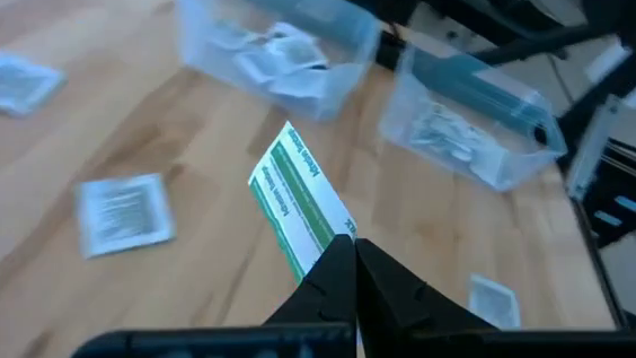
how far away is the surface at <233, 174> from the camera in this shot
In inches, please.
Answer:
The surface at <233, 174> sits about 12.4 inches away.
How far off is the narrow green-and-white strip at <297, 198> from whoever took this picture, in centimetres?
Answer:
13.6 centimetres, roughly.
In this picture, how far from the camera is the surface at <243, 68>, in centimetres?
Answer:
Its depth is about 38.2 centimetres.
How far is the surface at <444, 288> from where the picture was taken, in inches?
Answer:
It's roughly 12.3 inches from the lens.
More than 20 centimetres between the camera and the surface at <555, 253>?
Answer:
Yep
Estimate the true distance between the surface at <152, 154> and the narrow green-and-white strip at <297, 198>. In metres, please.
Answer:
About 0.208 metres, straight-line.
